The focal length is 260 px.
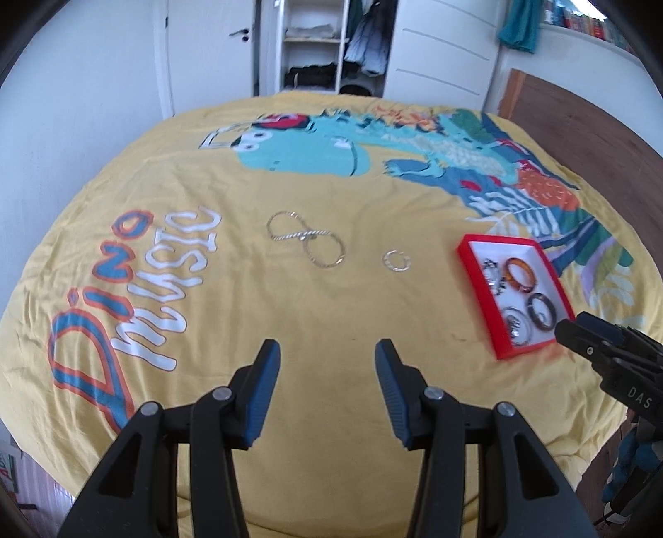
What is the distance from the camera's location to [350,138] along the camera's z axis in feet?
2.10

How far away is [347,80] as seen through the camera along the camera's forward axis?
1.39 meters

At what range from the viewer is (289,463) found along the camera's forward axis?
19.0 centimetres

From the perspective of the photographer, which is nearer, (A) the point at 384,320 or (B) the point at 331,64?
(A) the point at 384,320

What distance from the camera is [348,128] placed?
69.2 centimetres

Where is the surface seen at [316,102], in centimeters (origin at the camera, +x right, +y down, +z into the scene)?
(-4.9, -74.6, 88.5)

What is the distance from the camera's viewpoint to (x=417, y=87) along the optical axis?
1.19 m

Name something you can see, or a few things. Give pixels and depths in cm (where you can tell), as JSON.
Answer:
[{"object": "yellow dinosaur bed cover", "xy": [207, 331], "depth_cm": 26.6}, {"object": "open wardrobe", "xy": [327, 46]}, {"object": "white floor", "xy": [514, 300], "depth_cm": 33.8}, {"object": "small gold ring", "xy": [397, 262]}]

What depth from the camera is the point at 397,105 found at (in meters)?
0.99

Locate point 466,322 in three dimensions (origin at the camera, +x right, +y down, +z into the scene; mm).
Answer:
(189, 59, 308)

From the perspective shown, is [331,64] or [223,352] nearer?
[223,352]

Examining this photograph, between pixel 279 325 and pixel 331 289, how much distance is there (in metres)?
0.08

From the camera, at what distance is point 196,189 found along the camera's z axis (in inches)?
17.09

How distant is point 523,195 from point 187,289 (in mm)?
856

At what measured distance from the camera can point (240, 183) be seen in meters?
0.46

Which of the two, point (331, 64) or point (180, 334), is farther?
point (331, 64)

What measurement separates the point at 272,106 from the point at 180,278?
87.9 cm

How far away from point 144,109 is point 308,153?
198.3 cm
